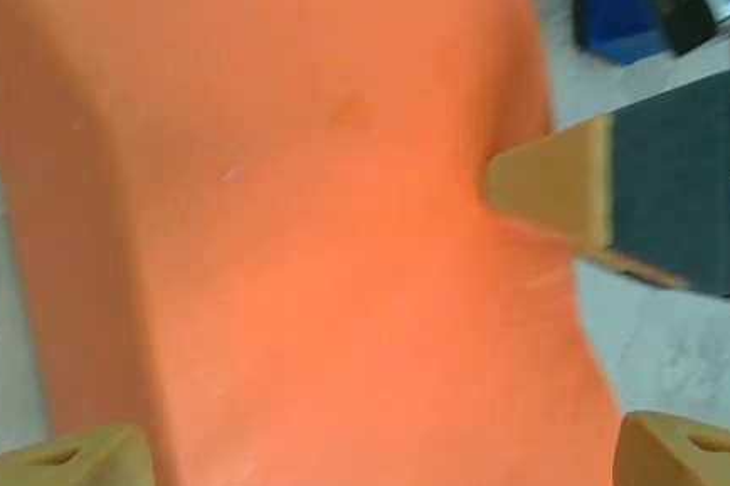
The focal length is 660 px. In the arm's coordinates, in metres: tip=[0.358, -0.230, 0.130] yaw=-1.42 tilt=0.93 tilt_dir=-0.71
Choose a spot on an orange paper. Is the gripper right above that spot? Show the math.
Orange paper: at (249, 46)
Going straight down, the gripper lands at: (210, 399)
Gap right in the picture ≈ 0.008 m
Gap up in the picture ≈ 0.072 m
Picture right, in the arm's axes = (cos(yaw), sin(yaw)) = (cos(-1.42), sin(-1.42)) = (0.150, -0.989)
Picture up, in the arm's axes = (-sin(yaw), cos(yaw)) = (0.989, 0.150)
Move = gap right * picture right + gap up * picture up = 0.008 * (0.150, -0.989) + 0.072 * (0.989, 0.150) = (0.072, 0.003) m
Goal = tip + move = (0.358, -0.230) + (0.072, 0.003) = (0.430, -0.227) m
Length of the move = sqrt(0.072^2 + 0.003^2) = 0.072 m
Lined up (within 0.02 m)? 0.072 >= 0.02, so no
